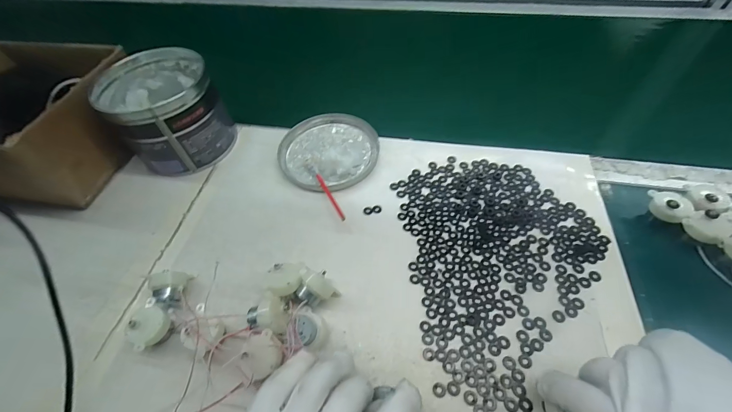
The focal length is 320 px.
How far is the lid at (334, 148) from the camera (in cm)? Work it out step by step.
Edges: (277, 153), (378, 153)
Physical size ≈ 13.6 cm
Apparent size = 378 - 277 = 101 px
Distance = focal length * physical size / apparent size = 320 * 13.6 / 101 = 43.1 cm
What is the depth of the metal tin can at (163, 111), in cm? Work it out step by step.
Edges: (134, 53), (192, 173)
Physical size ≈ 17.2 cm
Apparent size = sqrt((192 - 134)^2 + (173 - 53)^2) = 133 px
Distance = focal length * physical size / apparent size = 320 * 17.2 / 133 = 41.4 cm
